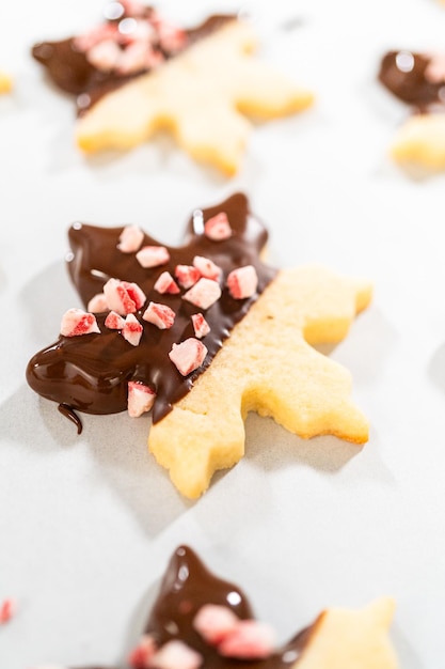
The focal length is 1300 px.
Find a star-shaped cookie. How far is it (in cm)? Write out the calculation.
Location: (203, 341)
Edges: (65, 322), (347, 373)
Size in the image = sqrt((347 - 65)^2 + (373 - 322)^2) = 287 px
Real size: about 6.3 cm
Depth = focal length * real size / size in the image = 1300 * 6.3 / 287 = 28.5 cm
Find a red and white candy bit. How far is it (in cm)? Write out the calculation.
Location: (249, 641)
Edges: (218, 647), (274, 636)
Size in the image = sqrt((274 - 218)^2 + (647 - 636)^2) = 57 px
Real size: about 1.1 cm
Depth = focal length * real size / size in the image = 1300 * 1.1 / 57 = 25.1 cm
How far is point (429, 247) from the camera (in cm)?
32.5
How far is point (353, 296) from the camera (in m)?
0.302
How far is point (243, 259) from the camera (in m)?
0.302
